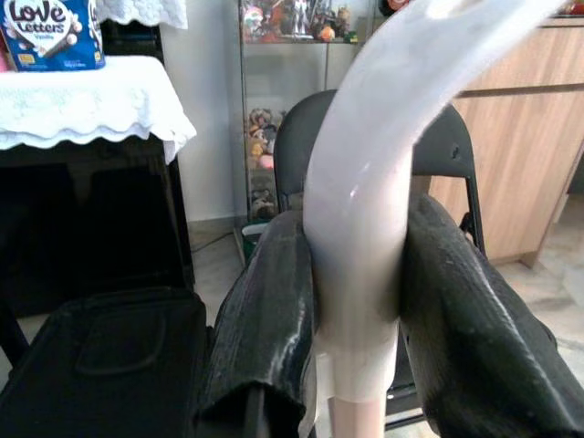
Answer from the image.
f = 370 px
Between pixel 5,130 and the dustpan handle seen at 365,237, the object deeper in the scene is pixel 5,130.
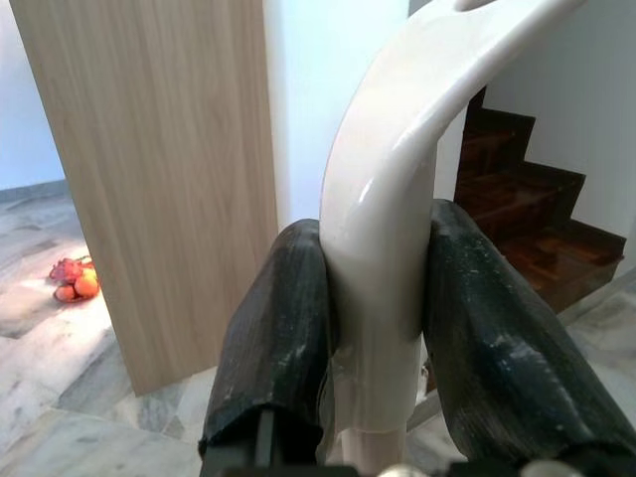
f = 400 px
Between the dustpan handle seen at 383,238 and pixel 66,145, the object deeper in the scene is pixel 66,145.
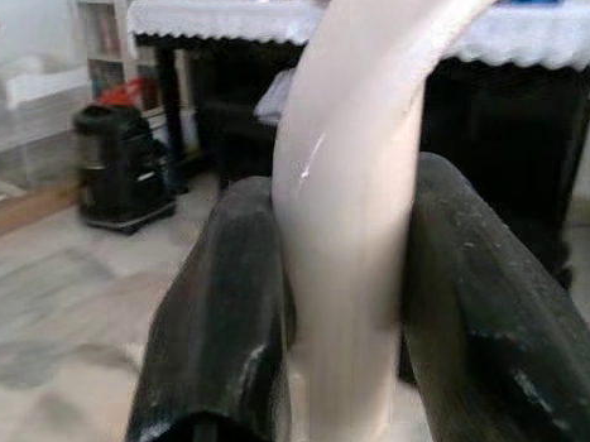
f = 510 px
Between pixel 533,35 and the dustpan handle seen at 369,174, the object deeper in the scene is pixel 533,35.
